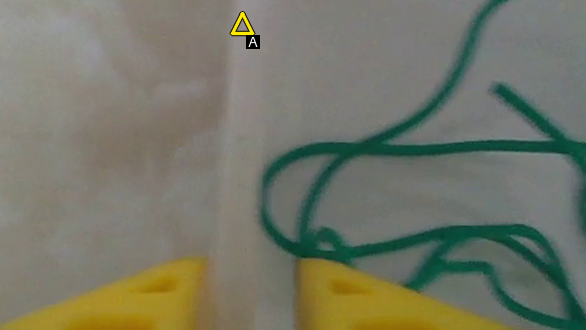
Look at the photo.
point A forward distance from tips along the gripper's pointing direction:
80 millimeters
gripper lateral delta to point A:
Left: 3 millimeters
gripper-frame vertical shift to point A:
Up: 18 millimeters
